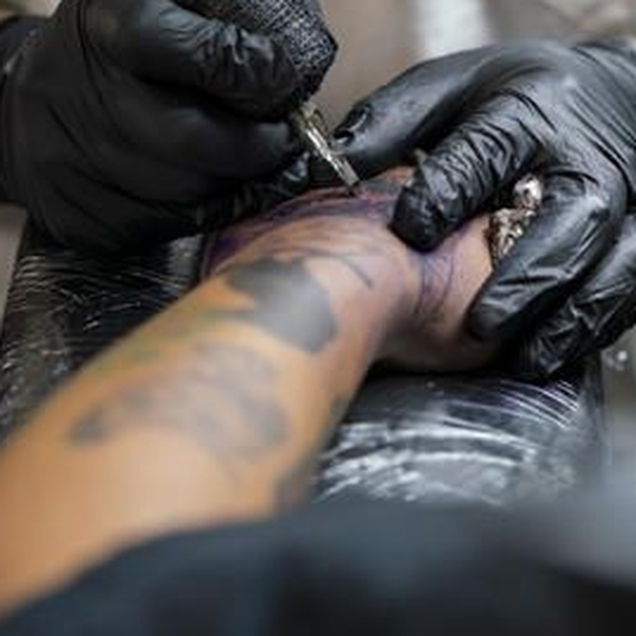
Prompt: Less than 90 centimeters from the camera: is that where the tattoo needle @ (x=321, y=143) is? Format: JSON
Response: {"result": true}

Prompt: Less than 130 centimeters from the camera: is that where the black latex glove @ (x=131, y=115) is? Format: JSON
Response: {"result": true}

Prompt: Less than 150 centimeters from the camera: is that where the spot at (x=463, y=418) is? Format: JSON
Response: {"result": true}

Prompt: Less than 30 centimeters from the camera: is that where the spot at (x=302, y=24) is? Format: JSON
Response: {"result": false}

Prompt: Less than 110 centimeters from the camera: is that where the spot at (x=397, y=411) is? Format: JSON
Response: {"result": true}

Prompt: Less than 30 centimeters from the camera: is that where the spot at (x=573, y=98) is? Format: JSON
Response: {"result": false}

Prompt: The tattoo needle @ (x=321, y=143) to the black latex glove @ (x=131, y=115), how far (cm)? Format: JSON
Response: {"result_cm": 6.4}

